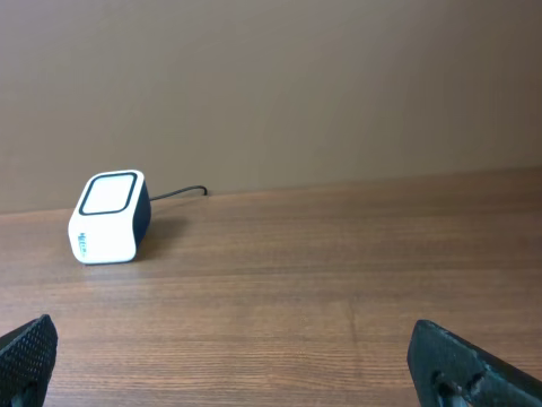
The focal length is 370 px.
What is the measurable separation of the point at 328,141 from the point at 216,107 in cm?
19.0

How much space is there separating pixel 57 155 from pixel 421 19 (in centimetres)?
61.8

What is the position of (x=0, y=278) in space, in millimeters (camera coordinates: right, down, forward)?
(-368, 103, 459)

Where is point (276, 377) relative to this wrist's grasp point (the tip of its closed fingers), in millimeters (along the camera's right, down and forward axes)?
(14, 107, 207)

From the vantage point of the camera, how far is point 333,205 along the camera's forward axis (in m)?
0.571

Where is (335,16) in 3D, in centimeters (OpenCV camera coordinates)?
(9.1, -26.5, 52.9)

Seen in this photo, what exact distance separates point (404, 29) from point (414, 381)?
552 mm

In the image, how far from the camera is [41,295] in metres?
0.420

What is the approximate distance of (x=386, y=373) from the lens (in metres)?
0.299

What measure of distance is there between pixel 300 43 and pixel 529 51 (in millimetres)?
323

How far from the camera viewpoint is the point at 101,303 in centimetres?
39.9

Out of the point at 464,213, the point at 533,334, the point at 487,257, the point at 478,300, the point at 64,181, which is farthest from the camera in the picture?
the point at 64,181

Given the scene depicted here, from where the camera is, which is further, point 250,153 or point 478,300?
point 250,153

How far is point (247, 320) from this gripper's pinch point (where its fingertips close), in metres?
0.280

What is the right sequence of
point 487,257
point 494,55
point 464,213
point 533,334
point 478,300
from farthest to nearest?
point 494,55 > point 464,213 > point 487,257 > point 478,300 > point 533,334

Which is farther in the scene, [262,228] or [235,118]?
[235,118]

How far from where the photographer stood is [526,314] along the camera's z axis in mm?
348

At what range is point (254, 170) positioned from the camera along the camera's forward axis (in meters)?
0.630

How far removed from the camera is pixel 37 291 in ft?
1.402

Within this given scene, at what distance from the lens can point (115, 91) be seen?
56.5 cm

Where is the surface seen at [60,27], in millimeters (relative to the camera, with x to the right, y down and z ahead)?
(-319, -266, 519)

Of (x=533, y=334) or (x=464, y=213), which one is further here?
(x=464, y=213)

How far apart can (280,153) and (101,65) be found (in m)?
0.318

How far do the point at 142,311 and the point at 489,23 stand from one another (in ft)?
1.954

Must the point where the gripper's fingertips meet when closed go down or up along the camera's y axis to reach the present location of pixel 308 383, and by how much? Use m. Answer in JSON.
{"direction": "down", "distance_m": 0.108}

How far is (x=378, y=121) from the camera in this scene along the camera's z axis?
0.598 m

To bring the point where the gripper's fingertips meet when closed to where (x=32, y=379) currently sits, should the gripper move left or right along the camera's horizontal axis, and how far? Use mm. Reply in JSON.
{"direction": "left", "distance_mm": 45}
